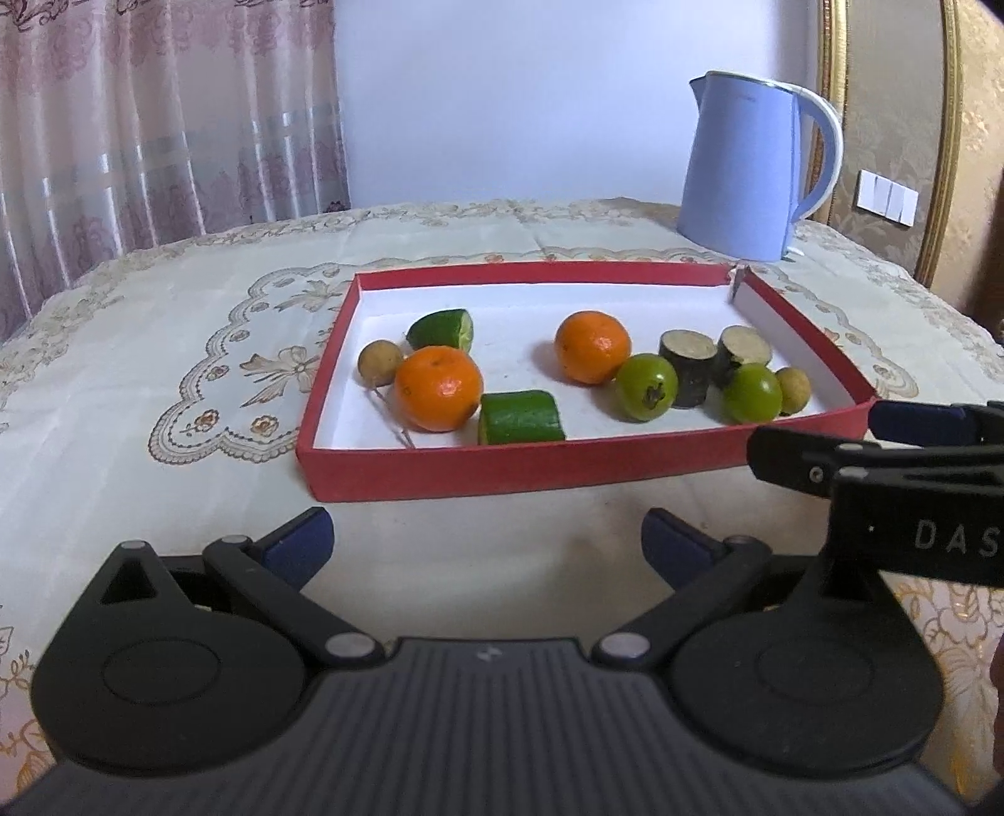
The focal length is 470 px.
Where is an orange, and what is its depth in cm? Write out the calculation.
Position in the image: (437, 386)
Edge pixels: (394, 389), (482, 389)
Span in the image = 482 - 394 = 88 px
Actual span ≈ 4.3 cm
Distance = focal length · actual span / span in the image = 470 · 4.3 / 88 = 23.0 cm
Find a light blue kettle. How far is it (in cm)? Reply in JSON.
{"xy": [740, 208], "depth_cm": 46.4}
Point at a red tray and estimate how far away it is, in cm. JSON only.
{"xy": [350, 454], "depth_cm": 18.1}
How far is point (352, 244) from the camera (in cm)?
48.4
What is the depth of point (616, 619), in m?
0.154
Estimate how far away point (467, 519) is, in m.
0.193
